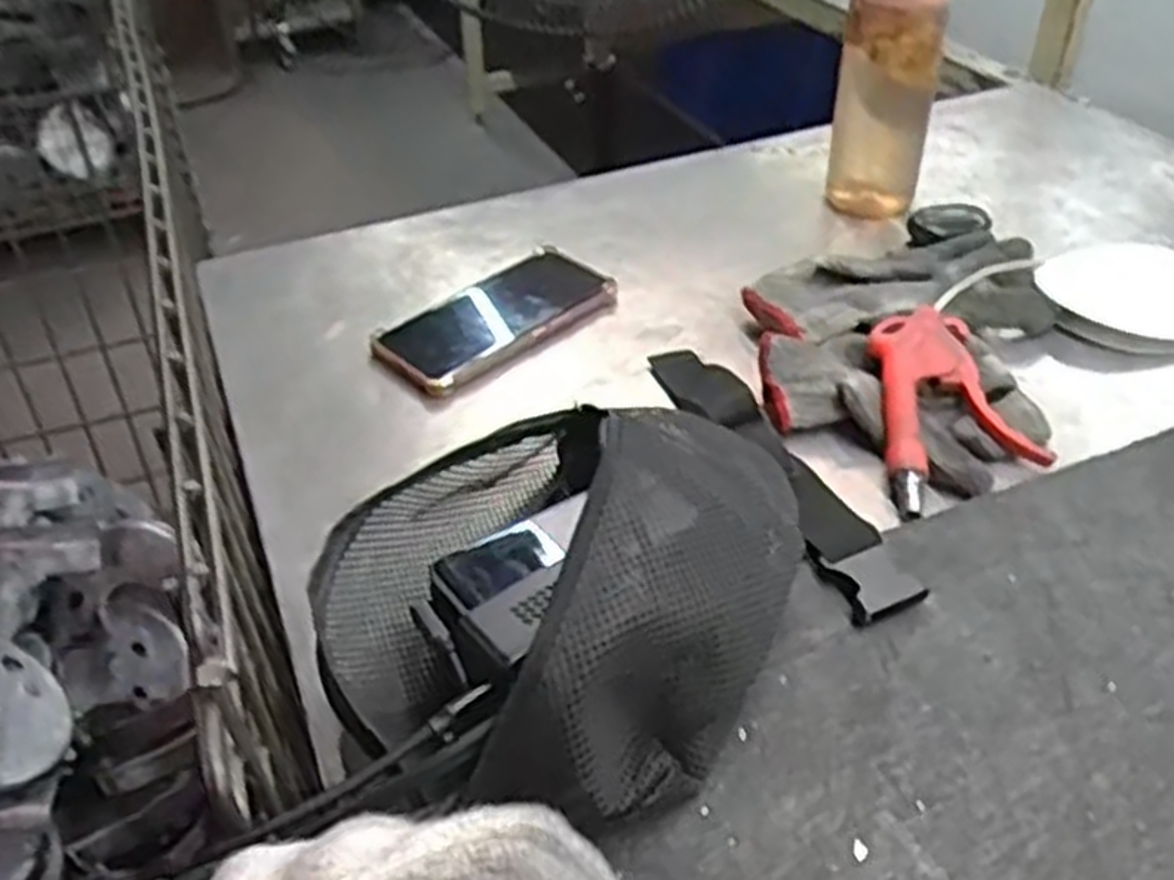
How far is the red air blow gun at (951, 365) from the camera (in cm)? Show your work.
Edge pixels: (873, 327), (1054, 460)
Physical span across the line of sight ≈ 13.0 cm
Span in the image = √((1054 − 873)² + (460 − 327)²) = 225 px
Focal length ≈ 1070 px
Depth = focal length × physical span / span in the image = 1070 × 13.0 / 225 = 61.8 cm
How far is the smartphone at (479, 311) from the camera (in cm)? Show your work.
Edge pixels: (398, 371), (596, 269)
Physical span across the line of sight ≈ 15.3 cm
Span in the image = √((596 − 398)² + (371 − 269)²) = 223 px
Depth = focal length × physical span / span in the image = 1070 × 15.3 / 223 = 73.4 cm
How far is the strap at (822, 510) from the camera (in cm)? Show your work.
Edge pixels: (672, 351), (894, 612)
Physical span across the line of sight ≈ 19.4 cm
Span in the image = √((894 − 672)² + (612 − 351)²) = 343 px
Depth = focal length × physical span / span in the image = 1070 × 19.4 / 343 = 60.5 cm
